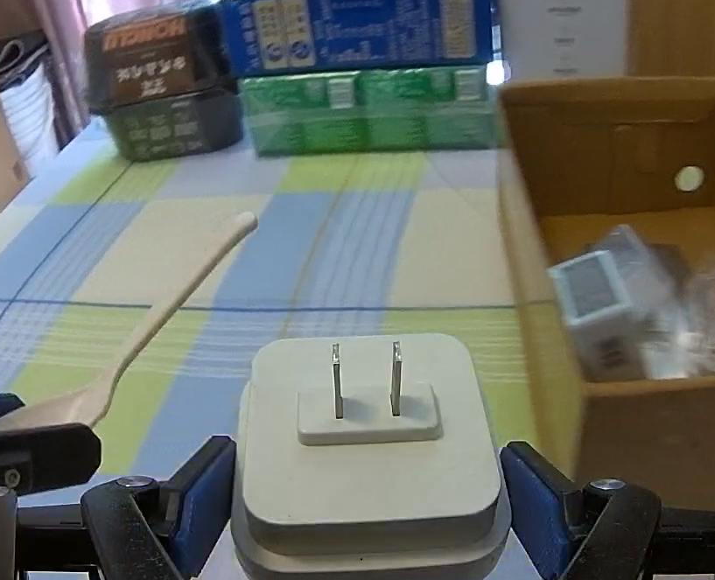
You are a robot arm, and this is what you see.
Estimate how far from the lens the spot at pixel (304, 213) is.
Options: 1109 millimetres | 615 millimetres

615 millimetres

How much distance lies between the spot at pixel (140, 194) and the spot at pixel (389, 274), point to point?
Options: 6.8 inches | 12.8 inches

12.8 inches

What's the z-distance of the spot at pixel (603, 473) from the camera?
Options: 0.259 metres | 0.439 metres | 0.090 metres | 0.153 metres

0.259 metres

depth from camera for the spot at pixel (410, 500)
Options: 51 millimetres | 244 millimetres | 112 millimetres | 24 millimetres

112 millimetres

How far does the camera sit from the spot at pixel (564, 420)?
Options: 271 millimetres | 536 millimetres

271 millimetres

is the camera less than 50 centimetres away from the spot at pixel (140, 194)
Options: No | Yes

No

